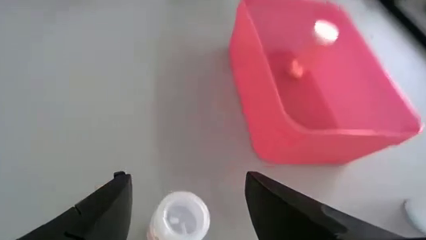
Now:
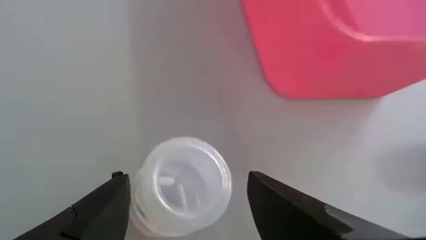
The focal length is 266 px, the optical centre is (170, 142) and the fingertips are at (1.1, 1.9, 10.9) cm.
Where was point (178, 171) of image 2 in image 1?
[181, 213]
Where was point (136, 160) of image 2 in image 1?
[153, 203]
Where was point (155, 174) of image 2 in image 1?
[165, 211]
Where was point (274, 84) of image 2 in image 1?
[260, 154]
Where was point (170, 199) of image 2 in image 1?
[176, 230]
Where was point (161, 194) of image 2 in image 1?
[170, 226]
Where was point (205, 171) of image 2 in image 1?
[196, 214]
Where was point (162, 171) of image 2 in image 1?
[170, 212]
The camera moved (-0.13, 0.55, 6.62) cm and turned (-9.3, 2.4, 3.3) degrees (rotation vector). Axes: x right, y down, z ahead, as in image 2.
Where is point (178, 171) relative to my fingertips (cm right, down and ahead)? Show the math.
Match in image 1: (181, 213)
Lens distortion: small
Without the rotation = (181, 213) rotated by (9.3, -2.4, -3.3) degrees = (172, 168)
Shift in x = 172 − 178 = -6 px, too small to triangulate
Estimated depth ≈ 10.8 cm
Right of the camera = (x − centre x) × depth ÷ focal length = (178 − 170) × 10.8 ÷ 266 = 0.3 cm
Down from the camera = (y − centre y) × depth ÷ focal length = (171 − 142) × 10.8 ÷ 266 = 1.2 cm
From the fingertips = (right, down, depth) − fingertips = (0.3, 1.2, 10.8) − (1.1, 1.9, 10.9) = (-0.8, -0.7, -0.1) cm
Would closing now pinch that exact spot? yes
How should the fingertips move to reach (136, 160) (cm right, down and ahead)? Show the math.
Match in image 1: (153, 203)
Lens distortion: small
Without the rotation = (153, 203) rotated by (9.3, -2.4, -3.3) degrees = (145, 160)
Shift in x = 145 − 136 = 9 px, too small to triangulate
Estimated depth ≈ 15.2 cm
Right of the camera = (x − centre x) × depth ÷ focal length = (136 − 170) × 15.2 ÷ 266 = -1.9 cm
Down from the camera = (y − centre y) × depth ÷ focal length = (160 − 142) × 15.2 ÷ 266 = 1.0 cm
From the fingertips = (right, down, depth) − fingertips = (-1.9, 1.0, 15.2) − (1.1, 1.9, 10.9) = (-3.0, -0.9, 4.3) cm
Would closing now pinch that exact spot? no
